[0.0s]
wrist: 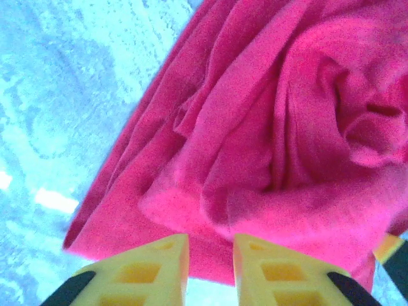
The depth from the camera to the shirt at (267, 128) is 15cm.
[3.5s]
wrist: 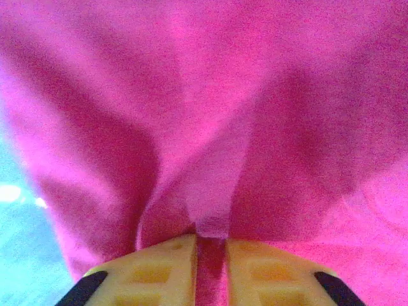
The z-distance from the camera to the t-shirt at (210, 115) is 7cm.
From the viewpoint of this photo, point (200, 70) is 7cm away.
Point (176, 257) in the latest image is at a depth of 7cm.
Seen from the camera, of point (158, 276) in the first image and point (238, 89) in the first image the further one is point (238, 89) in the first image.
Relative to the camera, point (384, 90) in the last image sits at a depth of 7cm.
